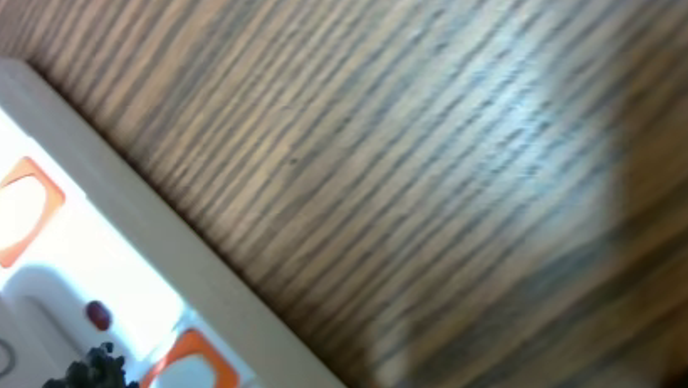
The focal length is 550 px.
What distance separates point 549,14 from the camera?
0.296 feet

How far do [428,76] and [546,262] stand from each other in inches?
1.63

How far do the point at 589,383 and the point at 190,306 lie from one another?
8.0 cm

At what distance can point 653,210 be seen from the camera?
0.289 ft

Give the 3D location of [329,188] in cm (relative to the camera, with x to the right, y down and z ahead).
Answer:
(-0.3, -0.1, 11.6)

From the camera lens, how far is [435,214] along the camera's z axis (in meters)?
0.11

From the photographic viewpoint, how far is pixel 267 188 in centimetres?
12.3

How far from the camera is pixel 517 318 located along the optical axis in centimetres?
10.2

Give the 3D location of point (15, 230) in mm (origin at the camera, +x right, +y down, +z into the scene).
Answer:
(-70, 8, 126)

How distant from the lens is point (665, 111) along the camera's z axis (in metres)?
0.09

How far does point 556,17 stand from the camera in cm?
9.0

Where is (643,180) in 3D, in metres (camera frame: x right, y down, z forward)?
(0.051, -0.002, 0.088)

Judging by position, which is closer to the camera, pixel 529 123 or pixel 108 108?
pixel 529 123

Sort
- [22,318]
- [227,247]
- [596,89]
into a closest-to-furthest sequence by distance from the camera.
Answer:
1. [596,89]
2. [22,318]
3. [227,247]

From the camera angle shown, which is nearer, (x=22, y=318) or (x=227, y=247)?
(x=22, y=318)

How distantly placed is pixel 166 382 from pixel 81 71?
8.0 centimetres

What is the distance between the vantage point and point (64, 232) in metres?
0.12

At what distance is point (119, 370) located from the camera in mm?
94

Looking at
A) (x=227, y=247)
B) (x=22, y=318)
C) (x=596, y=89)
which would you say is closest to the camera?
(x=596, y=89)

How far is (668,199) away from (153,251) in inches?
4.01

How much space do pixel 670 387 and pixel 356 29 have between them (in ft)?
0.29

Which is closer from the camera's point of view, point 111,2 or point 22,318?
point 22,318

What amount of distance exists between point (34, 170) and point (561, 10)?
0.370ft
